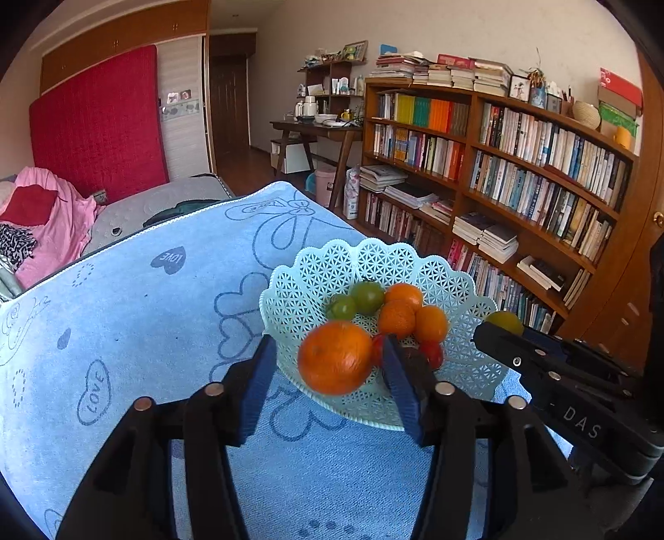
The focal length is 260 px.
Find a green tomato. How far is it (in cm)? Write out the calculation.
Location: (367, 295)
Edges: (355, 303), (383, 290)
Apparent size = sqrt((383 - 355)**2 + (303 - 290)**2) = 31 px
Physical size ~ 3.1 cm
Depth = focal length * physical size / apparent size = 260 * 3.1 / 31 = 26.0 cm
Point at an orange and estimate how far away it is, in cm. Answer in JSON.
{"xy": [335, 353], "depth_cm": 10.0}
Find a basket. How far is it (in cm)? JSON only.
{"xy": [298, 293], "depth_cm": 24.4}
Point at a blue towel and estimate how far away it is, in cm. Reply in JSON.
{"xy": [155, 315], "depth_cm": 25.3}
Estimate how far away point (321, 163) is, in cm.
255.3
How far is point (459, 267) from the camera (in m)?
1.330
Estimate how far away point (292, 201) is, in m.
0.495
